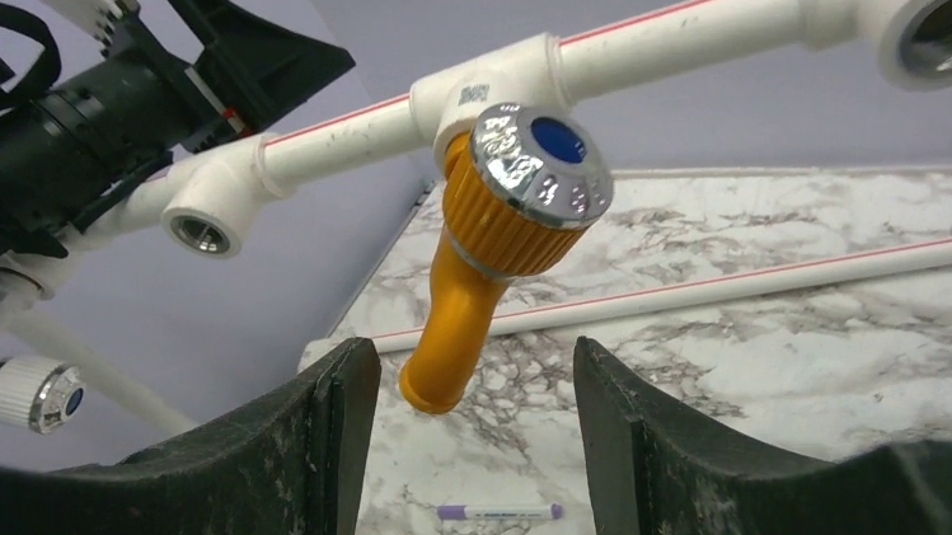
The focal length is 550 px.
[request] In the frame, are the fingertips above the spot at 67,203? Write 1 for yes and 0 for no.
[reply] 0.
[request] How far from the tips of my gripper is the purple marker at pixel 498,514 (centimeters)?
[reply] 41 cm.
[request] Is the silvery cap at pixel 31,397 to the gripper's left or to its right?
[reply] Left.
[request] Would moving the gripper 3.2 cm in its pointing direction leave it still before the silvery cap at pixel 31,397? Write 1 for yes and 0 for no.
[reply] 1
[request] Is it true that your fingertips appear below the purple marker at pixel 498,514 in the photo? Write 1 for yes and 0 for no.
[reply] 0.
